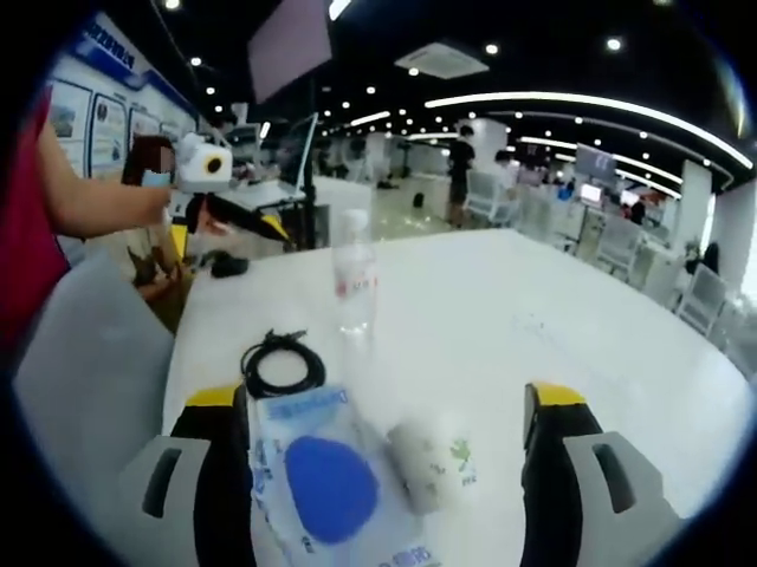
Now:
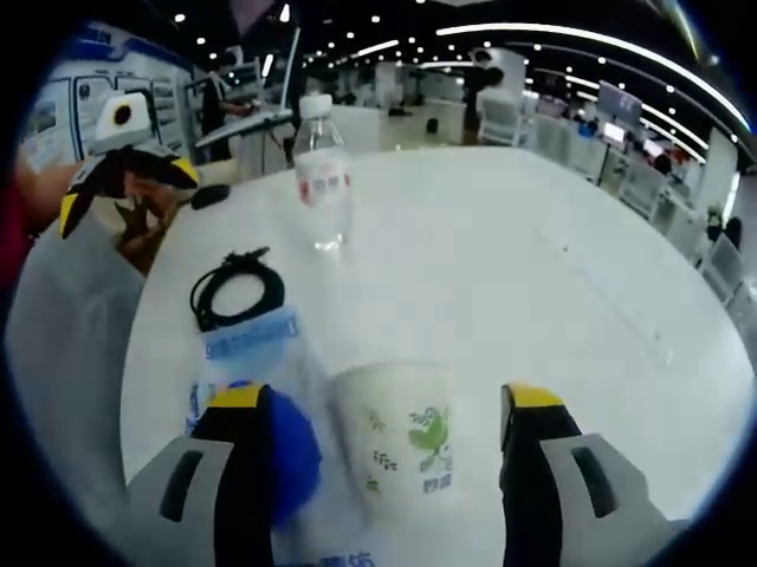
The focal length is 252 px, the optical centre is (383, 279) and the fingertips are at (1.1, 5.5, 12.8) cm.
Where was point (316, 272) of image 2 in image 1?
[346, 351]
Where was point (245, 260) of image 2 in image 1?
[285, 339]
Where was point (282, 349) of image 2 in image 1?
[336, 411]
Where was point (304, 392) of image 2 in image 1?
[360, 442]
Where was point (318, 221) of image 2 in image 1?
[350, 312]
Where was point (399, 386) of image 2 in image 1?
[442, 422]
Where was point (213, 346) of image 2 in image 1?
[274, 410]
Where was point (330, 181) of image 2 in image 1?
[364, 283]
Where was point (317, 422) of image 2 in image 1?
[373, 462]
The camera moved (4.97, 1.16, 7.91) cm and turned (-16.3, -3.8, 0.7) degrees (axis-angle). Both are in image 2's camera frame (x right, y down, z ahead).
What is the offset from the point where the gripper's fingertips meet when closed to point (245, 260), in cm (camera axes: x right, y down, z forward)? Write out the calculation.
In image 1: (285, 339)
Lens distortion: too large to triangulate
Depth ≈ 26.2 cm
Right of the camera ≈ -16.2 cm
Down from the camera ≈ -2.2 cm
From the fingertips = (right, down, depth) − fingertips = (-16.2, -2.2, 26.2) − (1.1, 5.5, 12.8) = (-17.3, -7.7, 13.4) cm
If I closed now, would that point be between the fingertips? no
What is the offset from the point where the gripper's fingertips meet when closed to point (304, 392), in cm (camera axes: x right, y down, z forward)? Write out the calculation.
In image 1: (360, 442)
Lens distortion: significant, but it mostly cancels in the depth
Corrected for the turn = (360, 442) rotated by (16.3, 3.8, -0.7) degrees = (380, 354)
Parallax in x = 380 − 304 = 76 px
Pixels from centre = 380 − 383 = -3 px
Depth = (focal length × move right − pixels from centre × move ahead) ÷ parallax = (252 × 4.97 − (-3) × 7.91) ÷ 76 = (1252.44 − (-23.73)) ÷ 76 = 1276.17 ÷ 76 = 16.8 cm
Right of the camera ≈ -5.9 cm
Down from the camera ≈ 8.6 cm
From the fingertips = (right, down, depth) − fingertips = (-5.9, 8.6, 16.8) − (1.1, 5.5, 12.8) = (-7.0, 3.1, 4.0) cm
If I closed now, would that point be between the fingertips? no
